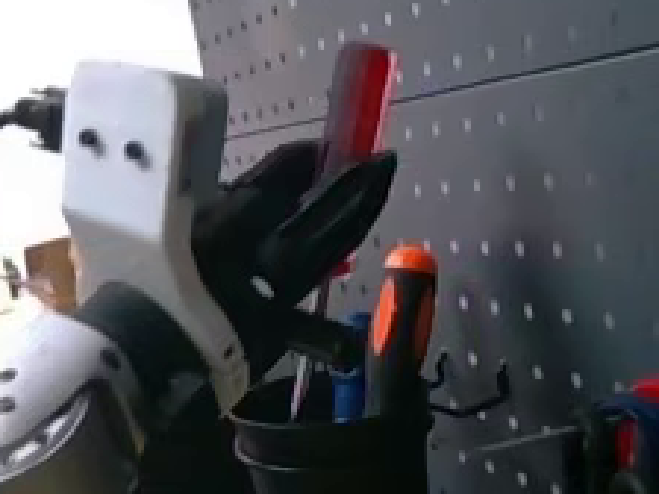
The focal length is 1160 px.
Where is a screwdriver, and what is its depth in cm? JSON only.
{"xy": [410, 289], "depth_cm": 44.9}
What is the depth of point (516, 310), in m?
0.429
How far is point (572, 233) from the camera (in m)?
0.384
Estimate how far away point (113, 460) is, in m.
0.326
